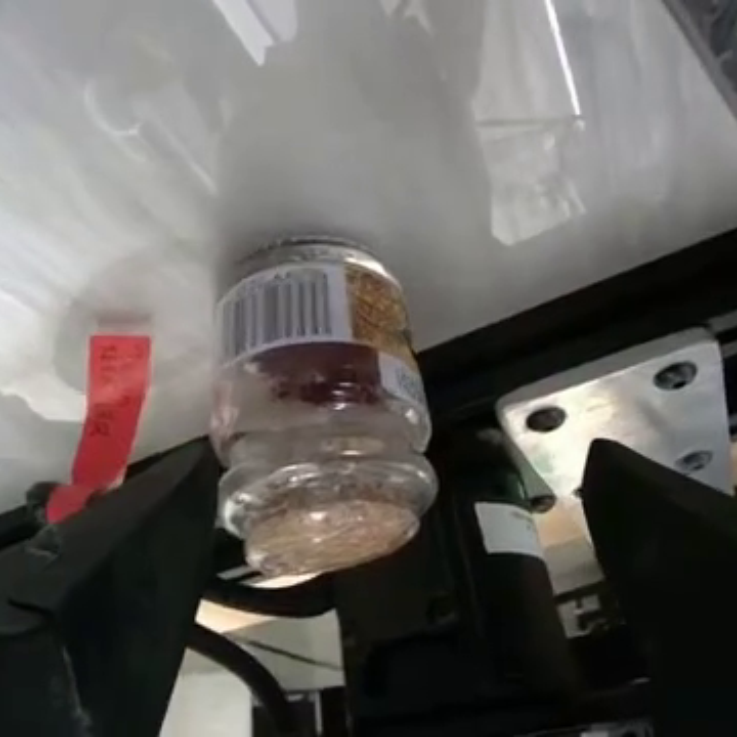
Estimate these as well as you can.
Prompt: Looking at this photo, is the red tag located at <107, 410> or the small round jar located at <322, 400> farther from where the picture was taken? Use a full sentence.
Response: From the camera's viewpoint, the farther of the red tag located at <107, 410> and the small round jar located at <322, 400> is the red tag.

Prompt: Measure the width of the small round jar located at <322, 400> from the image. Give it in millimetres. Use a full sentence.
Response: From the image, the width of the small round jar located at <322, 400> is estimated at 40 mm.

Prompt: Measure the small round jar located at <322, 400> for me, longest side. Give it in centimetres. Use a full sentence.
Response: The maximum extent of the small round jar located at <322, 400> is roughly 6.5 cm.

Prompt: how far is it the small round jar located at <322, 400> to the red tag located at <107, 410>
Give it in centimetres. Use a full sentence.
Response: A string stretched from the small round jar located at <322, 400> to the red tag located at <107, 410> would measure 6.8 cm.

